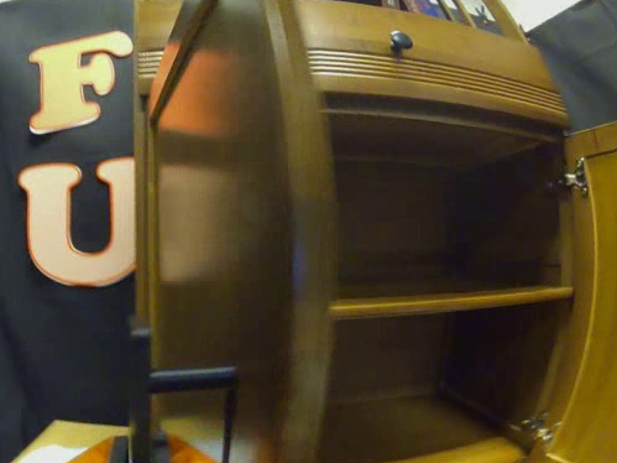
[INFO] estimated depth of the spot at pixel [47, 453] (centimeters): 38.7
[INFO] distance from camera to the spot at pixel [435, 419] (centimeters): 66.3
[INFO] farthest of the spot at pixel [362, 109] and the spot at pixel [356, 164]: spot at pixel [356, 164]
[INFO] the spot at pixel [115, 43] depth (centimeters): 79.6
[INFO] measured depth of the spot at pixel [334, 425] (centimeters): 64.9
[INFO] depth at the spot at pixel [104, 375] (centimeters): 78.8
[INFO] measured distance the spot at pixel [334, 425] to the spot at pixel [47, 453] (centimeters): 48.9
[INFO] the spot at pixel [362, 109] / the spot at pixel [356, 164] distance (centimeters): 33.8
